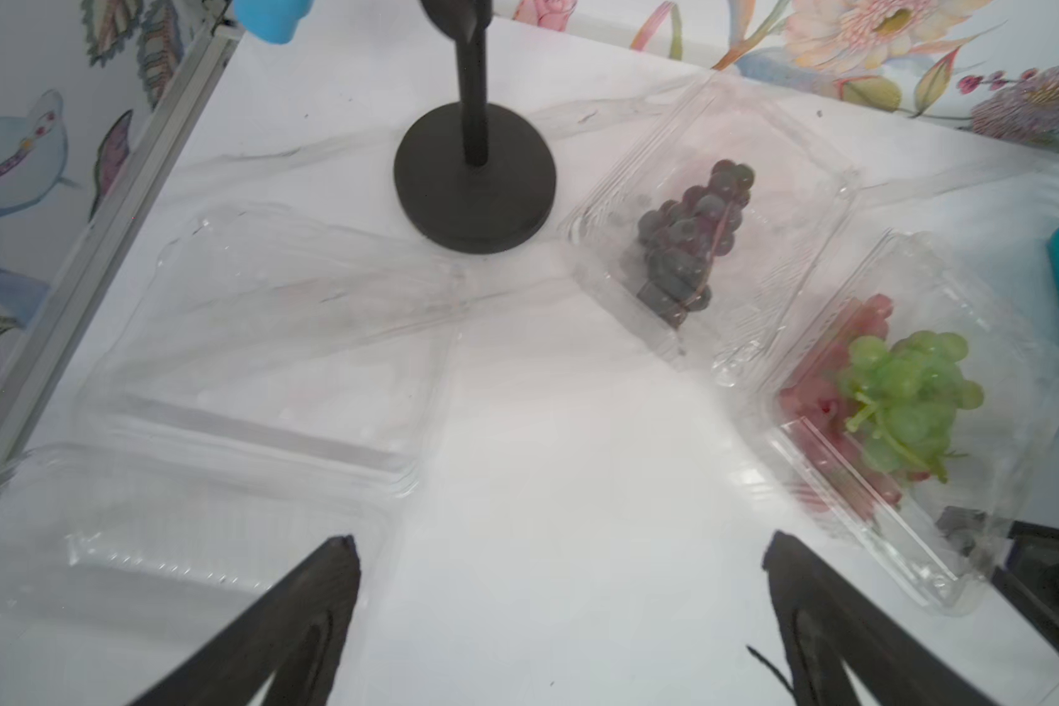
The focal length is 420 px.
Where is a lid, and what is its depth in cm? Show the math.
Pixel: (282, 346)
Opposite edges: (138, 308), (445, 371)
Apparent size = √((445 - 138)² + (371 - 308)²) = 313 px
Real size ≈ 17.8 cm
Distance = focal length × real size / apparent size = 420 × 17.8 / 313 = 23.9 cm
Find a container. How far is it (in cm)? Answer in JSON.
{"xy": [693, 260], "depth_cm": 23.7}
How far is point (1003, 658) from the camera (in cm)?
25.1
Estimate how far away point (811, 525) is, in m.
0.259
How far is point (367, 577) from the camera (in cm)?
21.8
